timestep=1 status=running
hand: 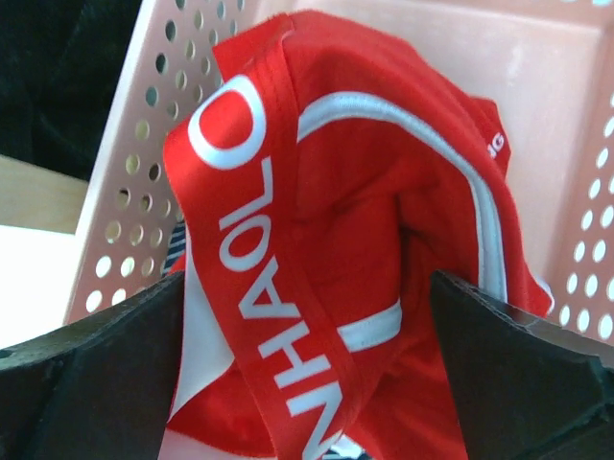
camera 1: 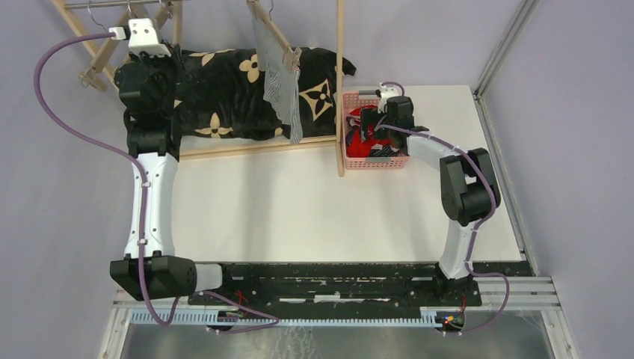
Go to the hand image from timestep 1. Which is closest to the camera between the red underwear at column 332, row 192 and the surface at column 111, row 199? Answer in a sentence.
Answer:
The red underwear at column 332, row 192 is closer to the camera.
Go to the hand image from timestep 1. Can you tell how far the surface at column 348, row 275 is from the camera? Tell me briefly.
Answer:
Approximately 14.4 centimeters.
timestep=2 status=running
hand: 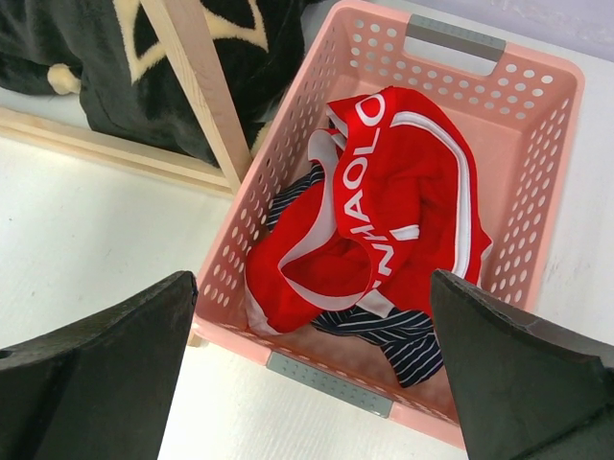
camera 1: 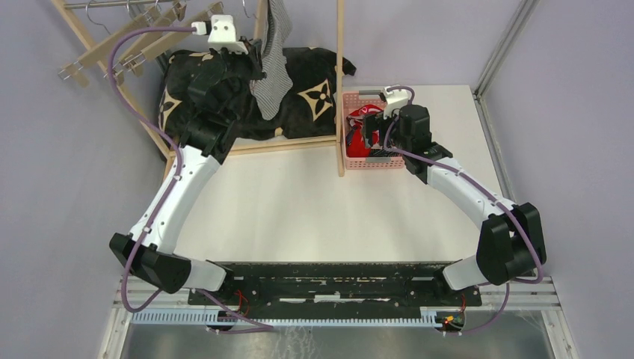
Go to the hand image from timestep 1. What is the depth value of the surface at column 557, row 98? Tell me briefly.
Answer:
Roughly 21.1 centimeters.
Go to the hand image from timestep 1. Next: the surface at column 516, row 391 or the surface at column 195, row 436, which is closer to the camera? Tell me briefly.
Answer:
The surface at column 516, row 391, it seems.
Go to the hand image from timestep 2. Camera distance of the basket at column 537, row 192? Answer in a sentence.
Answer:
The basket at column 537, row 192 sits about 30.9 centimeters away.
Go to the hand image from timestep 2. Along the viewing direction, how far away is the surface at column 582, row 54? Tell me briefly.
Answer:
About 42.4 centimeters.
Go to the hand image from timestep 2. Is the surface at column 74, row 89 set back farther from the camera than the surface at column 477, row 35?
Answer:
yep
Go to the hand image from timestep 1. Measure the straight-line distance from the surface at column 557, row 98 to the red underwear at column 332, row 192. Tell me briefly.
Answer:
Looks like 15.6 centimeters.
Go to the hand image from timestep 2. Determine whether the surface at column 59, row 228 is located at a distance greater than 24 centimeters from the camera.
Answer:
yep
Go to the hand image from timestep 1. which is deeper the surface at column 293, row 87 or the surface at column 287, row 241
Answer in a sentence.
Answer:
The surface at column 287, row 241, it's more distant.
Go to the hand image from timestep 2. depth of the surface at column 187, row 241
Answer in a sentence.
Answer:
It's roughly 37.0 centimeters from the lens.
